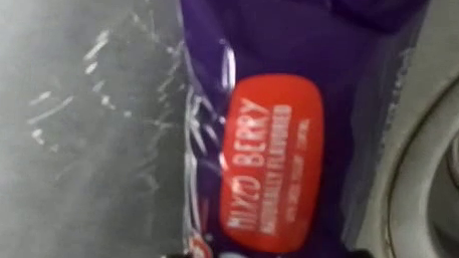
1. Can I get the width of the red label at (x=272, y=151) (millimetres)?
approximately 18 millimetres
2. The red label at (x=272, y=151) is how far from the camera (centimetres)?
approximately 13.5 centimetres
